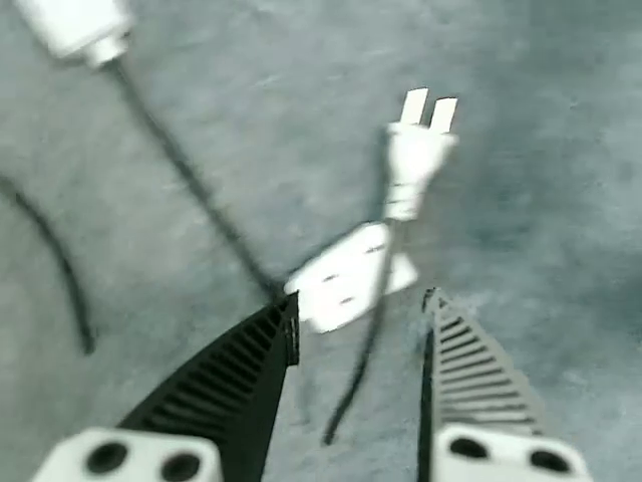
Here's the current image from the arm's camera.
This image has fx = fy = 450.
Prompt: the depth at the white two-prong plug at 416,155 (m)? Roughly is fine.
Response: 0.18 m.

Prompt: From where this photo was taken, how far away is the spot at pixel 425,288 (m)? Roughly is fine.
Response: 0.21 m.

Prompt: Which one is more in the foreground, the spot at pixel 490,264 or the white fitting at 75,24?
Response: The white fitting at 75,24.

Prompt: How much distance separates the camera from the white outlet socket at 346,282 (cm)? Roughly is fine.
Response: 19 cm.

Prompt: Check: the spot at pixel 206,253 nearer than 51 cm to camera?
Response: Yes.

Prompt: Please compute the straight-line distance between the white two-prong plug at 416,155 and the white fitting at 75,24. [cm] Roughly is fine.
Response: 14 cm.

